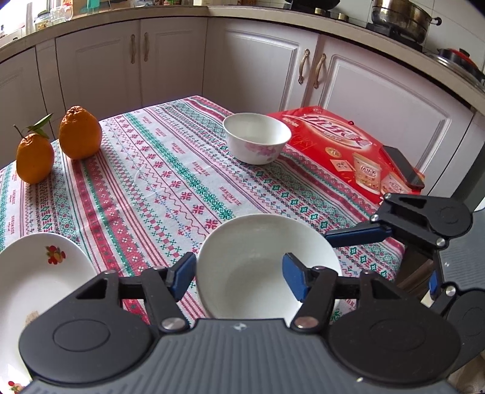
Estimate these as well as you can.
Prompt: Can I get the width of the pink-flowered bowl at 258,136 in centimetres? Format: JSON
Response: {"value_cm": 8.7}

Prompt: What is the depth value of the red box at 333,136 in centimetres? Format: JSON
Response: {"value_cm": 51.0}

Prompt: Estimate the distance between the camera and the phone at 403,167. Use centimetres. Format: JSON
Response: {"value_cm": 46.4}

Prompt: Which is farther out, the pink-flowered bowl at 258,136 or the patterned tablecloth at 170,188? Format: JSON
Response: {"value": "pink-flowered bowl"}

